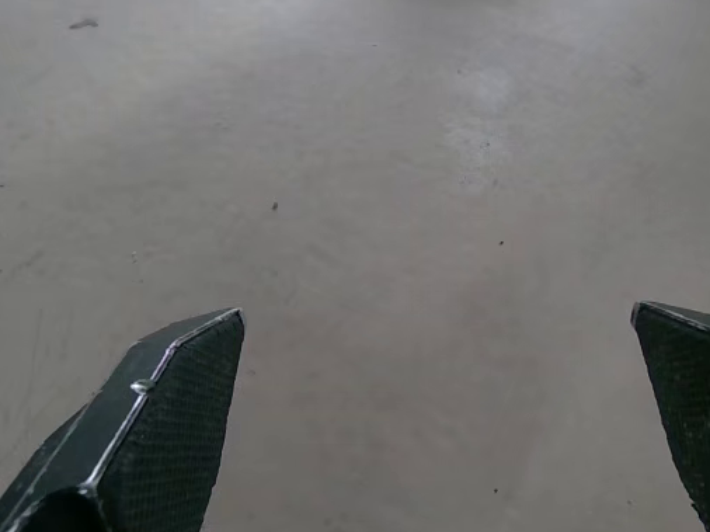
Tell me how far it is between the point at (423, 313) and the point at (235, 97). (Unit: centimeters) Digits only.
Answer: 9.4
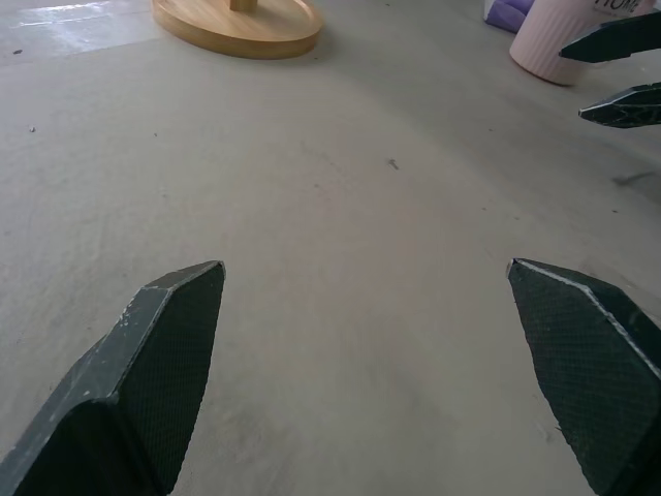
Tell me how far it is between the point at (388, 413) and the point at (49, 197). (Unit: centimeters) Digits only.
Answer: 15.0
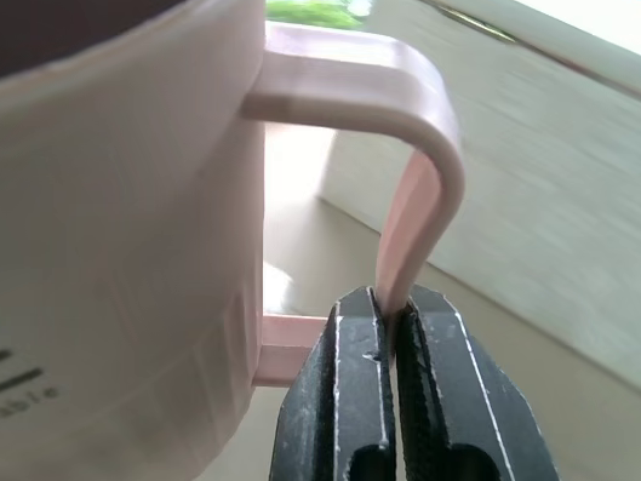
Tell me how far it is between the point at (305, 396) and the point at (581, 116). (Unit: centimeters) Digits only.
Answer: 16.7
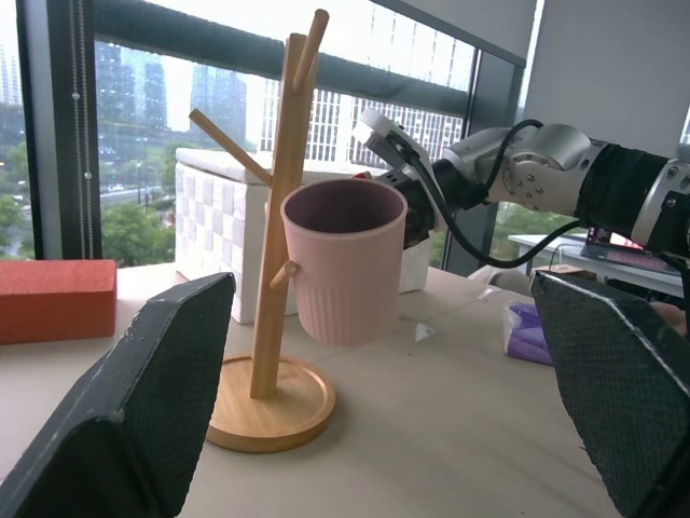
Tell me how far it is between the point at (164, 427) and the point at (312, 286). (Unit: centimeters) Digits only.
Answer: 18.9
